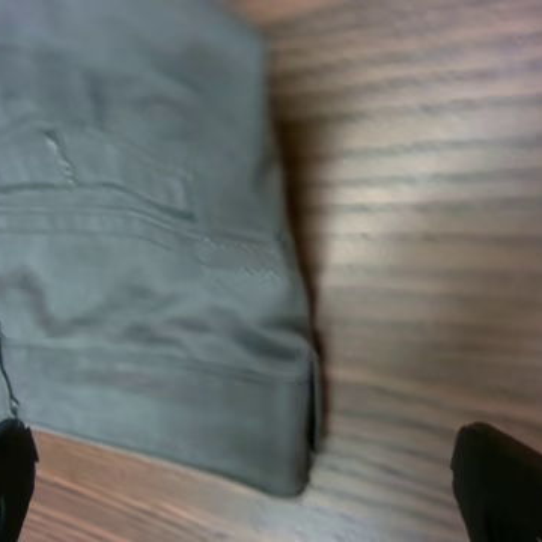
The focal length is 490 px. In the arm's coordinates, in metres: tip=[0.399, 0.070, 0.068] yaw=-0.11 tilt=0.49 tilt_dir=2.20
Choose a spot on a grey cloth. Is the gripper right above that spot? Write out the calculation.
Grey cloth: at (30, 247)
Going straight down, the gripper lands at: (311, 364)
Error right in the picture: about -0.125 m
Error up in the picture: about 0.035 m
Picture right, in the arm's axes = (cos(yaw), sin(yaw)) = (cos(-0.11), sin(-0.11)) = (0.994, -0.110)
Picture up, in the arm's axes = (-sin(yaw), cos(yaw)) = (0.110, 0.994)
Move = error right * picture right + error up * picture up = -0.125 * (0.994, -0.110) + 0.035 * (0.110, 0.994) = (-0.120, 0.049) m
Target = tip + move = (0.399, 0.070) + (-0.120, 0.049) = (0.279, 0.119) m
Length of the move = sqrt((-0.120)^2 + 0.049^2) = 0.130 m
Lined up (within 0.02 m)? 0.130 >= 0.02, so no
